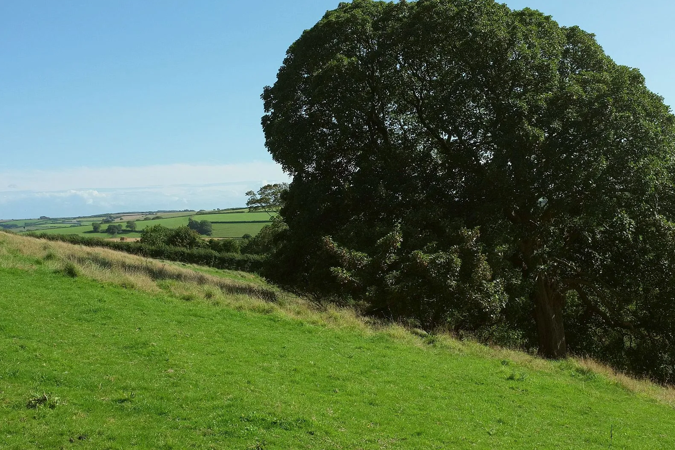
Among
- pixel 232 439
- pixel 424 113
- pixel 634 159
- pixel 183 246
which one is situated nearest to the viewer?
pixel 232 439

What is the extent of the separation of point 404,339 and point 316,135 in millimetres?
11350

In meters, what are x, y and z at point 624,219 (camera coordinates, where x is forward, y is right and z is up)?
(19.77, 12.18, 0.22)

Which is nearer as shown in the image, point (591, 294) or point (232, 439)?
point (232, 439)

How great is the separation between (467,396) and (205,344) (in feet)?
23.2

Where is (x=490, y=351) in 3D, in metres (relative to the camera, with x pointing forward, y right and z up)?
(16.47, 5.38, -4.43)

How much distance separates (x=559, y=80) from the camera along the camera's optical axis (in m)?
20.2

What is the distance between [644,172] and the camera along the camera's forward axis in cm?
1908

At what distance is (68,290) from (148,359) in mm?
7177

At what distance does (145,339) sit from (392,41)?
1718 centimetres

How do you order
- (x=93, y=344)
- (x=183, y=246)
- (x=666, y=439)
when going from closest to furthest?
1. (x=666, y=439)
2. (x=93, y=344)
3. (x=183, y=246)

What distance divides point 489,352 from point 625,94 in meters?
12.1

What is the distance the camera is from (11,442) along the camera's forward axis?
7.19 meters

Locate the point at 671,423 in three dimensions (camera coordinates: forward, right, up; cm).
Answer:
(1105, 807, -479)

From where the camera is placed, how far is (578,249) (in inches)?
925

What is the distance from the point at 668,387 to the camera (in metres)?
16.8

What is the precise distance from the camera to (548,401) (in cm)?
1176

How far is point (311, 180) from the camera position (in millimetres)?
24848

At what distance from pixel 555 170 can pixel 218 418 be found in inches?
657

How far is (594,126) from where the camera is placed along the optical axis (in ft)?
62.9

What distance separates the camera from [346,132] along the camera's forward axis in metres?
23.0

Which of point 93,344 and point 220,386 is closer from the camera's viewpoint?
point 220,386

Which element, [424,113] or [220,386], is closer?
[220,386]
